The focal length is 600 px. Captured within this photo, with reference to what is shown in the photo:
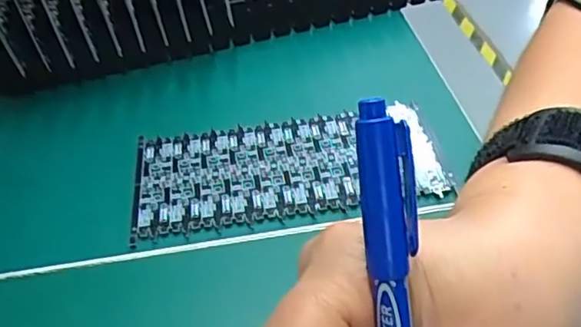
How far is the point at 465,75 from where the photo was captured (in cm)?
187.1

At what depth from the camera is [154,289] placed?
10.74 inches

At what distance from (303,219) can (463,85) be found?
5.580ft

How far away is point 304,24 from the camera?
0.436 meters

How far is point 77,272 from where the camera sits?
278 millimetres

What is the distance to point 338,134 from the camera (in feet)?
1.109

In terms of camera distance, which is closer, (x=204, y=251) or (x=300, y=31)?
(x=204, y=251)

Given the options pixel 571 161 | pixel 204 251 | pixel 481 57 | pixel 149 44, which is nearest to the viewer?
pixel 571 161

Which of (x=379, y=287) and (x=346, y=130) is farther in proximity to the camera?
(x=346, y=130)

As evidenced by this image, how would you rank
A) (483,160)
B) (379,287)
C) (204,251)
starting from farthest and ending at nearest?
1. (204,251)
2. (483,160)
3. (379,287)

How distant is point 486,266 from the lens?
172 mm

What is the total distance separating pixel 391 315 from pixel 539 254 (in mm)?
55

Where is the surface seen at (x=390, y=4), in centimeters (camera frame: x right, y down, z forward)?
(7.3, -11.8, 44.2)

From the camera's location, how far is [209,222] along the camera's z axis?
11.65 inches

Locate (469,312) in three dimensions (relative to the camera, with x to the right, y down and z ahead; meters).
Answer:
(0.049, 0.041, 0.164)

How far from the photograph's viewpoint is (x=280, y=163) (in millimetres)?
324

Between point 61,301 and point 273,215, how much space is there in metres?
0.105

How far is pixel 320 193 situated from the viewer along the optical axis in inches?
11.98

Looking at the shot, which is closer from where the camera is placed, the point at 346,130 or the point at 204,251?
the point at 204,251

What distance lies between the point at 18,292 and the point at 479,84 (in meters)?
1.815

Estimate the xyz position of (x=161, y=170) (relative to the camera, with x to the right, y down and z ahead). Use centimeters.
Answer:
(-7.0, 0.4, 32.6)

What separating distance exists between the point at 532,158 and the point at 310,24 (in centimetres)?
24.7

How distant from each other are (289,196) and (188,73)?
146 millimetres
